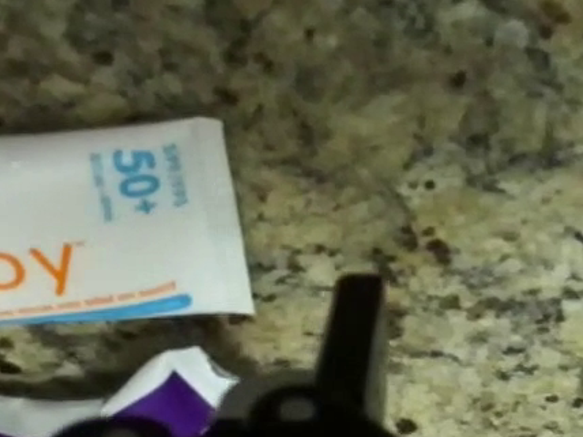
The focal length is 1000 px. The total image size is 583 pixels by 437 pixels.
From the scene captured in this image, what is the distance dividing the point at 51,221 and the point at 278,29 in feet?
0.19

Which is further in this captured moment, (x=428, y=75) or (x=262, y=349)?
(x=262, y=349)

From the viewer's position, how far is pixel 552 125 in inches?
7.35

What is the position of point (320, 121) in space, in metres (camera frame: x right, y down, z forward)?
(0.006, -0.019, 0.193)

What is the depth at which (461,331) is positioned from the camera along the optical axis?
0.23 m

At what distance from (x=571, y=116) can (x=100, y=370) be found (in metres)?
0.14

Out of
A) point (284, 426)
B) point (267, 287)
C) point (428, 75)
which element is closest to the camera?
point (284, 426)

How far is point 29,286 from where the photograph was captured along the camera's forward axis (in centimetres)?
21.1

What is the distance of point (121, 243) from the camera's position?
0.676 feet

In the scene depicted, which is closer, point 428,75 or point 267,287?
point 428,75

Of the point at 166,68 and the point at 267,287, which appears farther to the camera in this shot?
the point at 267,287

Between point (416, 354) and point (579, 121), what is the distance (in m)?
0.08

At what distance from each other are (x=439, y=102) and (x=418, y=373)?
87 millimetres

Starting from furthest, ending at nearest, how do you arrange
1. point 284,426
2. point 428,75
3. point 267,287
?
1. point 267,287
2. point 428,75
3. point 284,426

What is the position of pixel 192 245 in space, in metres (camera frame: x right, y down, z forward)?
(-0.019, 0.005, 0.211)

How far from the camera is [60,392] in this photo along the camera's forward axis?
0.878 feet

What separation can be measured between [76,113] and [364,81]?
55 mm

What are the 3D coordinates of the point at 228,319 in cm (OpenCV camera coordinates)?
(-1.4, 2.3, 24.0)

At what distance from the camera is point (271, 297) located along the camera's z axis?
233 millimetres

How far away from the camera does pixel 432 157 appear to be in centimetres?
19.6

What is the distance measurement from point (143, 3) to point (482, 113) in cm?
6.4

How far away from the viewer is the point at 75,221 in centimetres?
20.1

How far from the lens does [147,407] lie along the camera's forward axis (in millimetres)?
229
